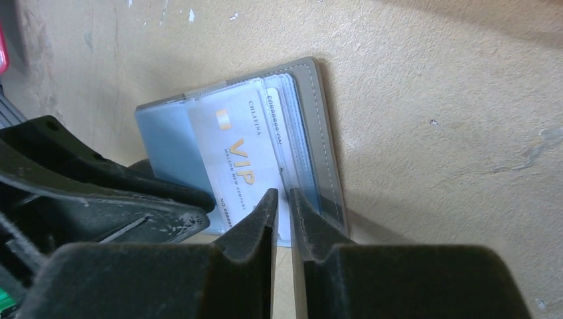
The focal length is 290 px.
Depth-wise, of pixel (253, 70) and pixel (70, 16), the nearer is pixel (253, 70).
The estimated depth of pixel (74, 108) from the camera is 32.4 centimeters.
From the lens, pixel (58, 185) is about 14.6 centimeters away.
